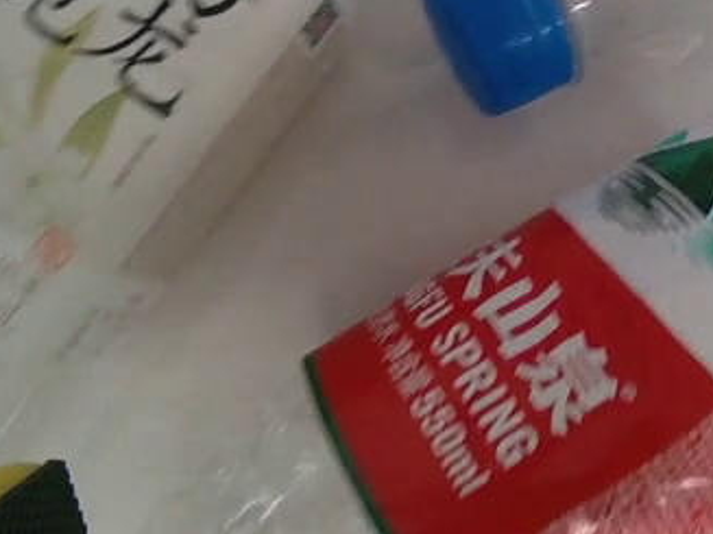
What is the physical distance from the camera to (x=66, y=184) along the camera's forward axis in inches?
5.28

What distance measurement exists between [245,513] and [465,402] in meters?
0.036

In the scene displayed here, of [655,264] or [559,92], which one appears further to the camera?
[559,92]

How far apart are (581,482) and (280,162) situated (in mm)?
93

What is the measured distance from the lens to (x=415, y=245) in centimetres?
18.0

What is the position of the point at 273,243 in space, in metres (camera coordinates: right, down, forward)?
(-0.017, -0.005, 0.181)

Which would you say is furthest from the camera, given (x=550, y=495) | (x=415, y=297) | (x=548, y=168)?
(x=548, y=168)

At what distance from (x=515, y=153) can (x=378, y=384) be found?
0.229 feet

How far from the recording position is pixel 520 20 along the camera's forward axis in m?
0.140

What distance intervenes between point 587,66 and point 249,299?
8.2cm

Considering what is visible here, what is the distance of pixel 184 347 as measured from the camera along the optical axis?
18.1 centimetres

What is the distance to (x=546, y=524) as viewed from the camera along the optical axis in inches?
4.77

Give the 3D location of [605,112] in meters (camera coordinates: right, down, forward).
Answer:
(0.054, -0.033, 0.179)

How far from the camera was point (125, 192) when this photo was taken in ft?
0.445

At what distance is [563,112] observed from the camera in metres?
0.180

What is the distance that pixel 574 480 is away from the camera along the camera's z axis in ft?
0.397

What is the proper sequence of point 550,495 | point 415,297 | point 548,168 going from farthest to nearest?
point 548,168 > point 415,297 > point 550,495

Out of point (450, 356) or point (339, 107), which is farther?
point (339, 107)

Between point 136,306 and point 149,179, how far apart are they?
0.030 m

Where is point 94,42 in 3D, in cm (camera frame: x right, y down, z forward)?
(-4.0, -3.4, 13.5)

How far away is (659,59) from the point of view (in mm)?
179

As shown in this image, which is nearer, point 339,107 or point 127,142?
point 127,142

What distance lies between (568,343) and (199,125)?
66 millimetres
